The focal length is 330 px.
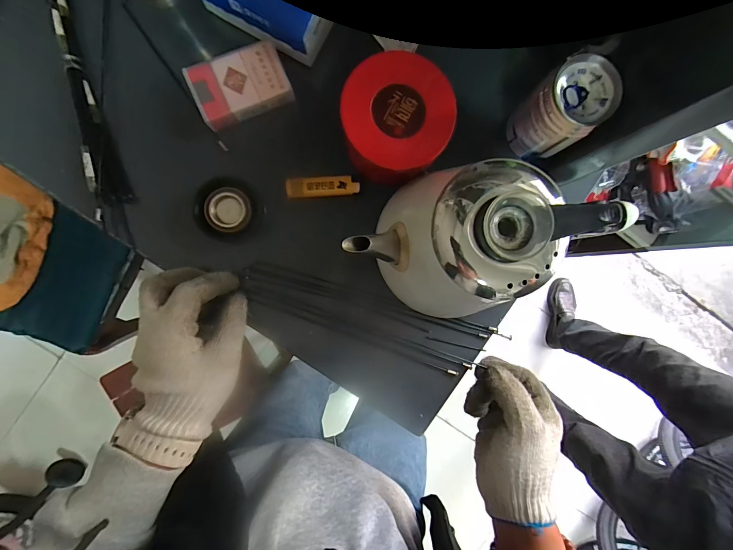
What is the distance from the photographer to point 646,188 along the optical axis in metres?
0.662

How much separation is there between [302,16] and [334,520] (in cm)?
49.0

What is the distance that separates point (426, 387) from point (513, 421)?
9.5cm

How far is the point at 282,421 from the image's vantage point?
22.41 inches

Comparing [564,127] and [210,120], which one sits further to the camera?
[210,120]

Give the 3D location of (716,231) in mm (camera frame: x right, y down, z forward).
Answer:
(634, -77, 583)

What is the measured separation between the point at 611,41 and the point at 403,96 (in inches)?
10.54

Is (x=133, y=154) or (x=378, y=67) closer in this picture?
(x=378, y=67)

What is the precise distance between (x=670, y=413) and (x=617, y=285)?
845 millimetres

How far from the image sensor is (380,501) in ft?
1.238

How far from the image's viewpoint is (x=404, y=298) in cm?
36.0

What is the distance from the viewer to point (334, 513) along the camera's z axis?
35.1cm

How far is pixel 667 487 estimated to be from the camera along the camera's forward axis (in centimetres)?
58.0

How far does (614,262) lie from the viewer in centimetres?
140.5

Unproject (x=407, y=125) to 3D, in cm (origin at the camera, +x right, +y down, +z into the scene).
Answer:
(3.7, -13.3, 29.6)

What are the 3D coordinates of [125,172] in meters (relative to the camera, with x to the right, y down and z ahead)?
(-0.248, -0.105, 0.352)

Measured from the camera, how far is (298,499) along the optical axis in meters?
0.354

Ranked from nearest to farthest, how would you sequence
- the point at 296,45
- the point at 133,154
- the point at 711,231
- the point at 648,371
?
the point at 296,45, the point at 133,154, the point at 711,231, the point at 648,371

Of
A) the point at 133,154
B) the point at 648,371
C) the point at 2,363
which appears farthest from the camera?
the point at 2,363

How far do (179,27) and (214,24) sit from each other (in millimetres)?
99

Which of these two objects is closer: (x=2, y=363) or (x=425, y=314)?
(x=425, y=314)

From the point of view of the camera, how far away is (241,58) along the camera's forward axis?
33.1 cm

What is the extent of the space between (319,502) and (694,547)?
60.5 centimetres
